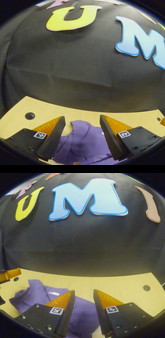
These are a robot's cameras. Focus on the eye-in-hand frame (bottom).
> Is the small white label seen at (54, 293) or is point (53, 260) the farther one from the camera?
point (53, 260)
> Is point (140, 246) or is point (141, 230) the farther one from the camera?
point (140, 246)
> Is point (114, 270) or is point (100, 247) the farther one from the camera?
point (114, 270)
